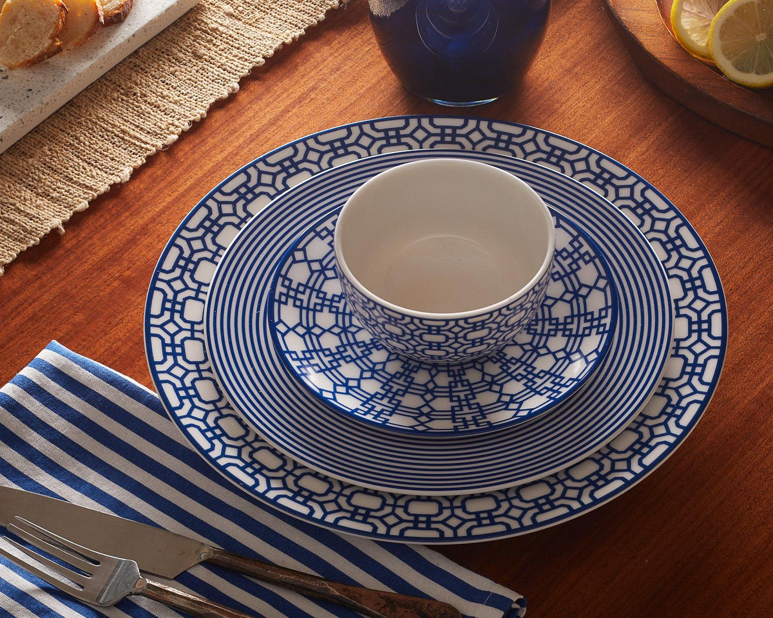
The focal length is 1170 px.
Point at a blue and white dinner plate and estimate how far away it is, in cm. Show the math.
Location: (399, 510)
Edges: (144, 333), (724, 347)
Size in pixels = √((724 − 144)² + (347 − 333)²) = 580 px
Physical size ≈ 30.5 cm
Distance = focal length × physical size ÷ size in pixels = 1170 × 30.5 ÷ 580 = 61.5 cm
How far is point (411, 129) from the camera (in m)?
0.714
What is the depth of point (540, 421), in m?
0.595
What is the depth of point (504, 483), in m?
0.570
